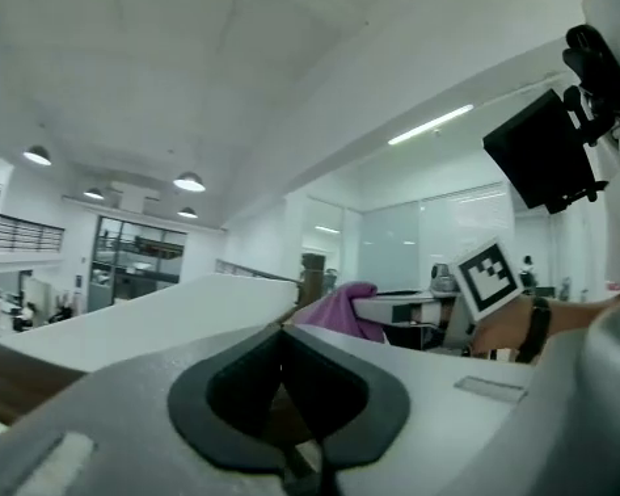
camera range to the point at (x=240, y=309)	157 cm
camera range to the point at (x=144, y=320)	115 cm
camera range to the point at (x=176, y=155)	376 cm
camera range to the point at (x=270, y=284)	174 cm
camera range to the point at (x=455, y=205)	245 cm
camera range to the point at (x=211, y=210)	613 cm
